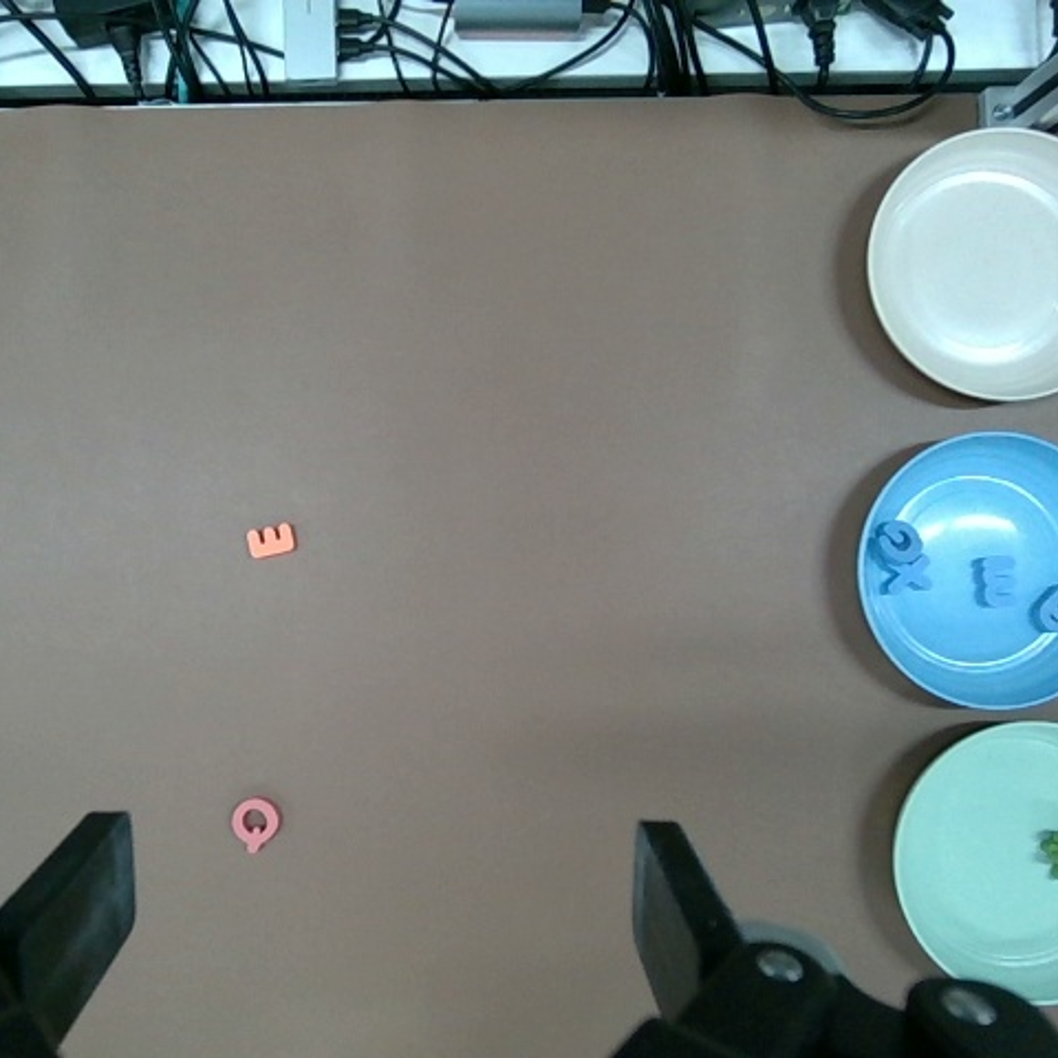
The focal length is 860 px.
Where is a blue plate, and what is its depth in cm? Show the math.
Position in the image: (997, 541)
Endpoints: (995, 433), (995, 708)
Apparent size = 708 - 433 = 275 px
Physical size: about 19.7 cm
Depth = focal length * physical size / apparent size = 860 * 19.7 / 275 = 61.6 cm
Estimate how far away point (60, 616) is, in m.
0.625
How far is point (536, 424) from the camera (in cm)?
63.0
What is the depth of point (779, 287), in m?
0.634
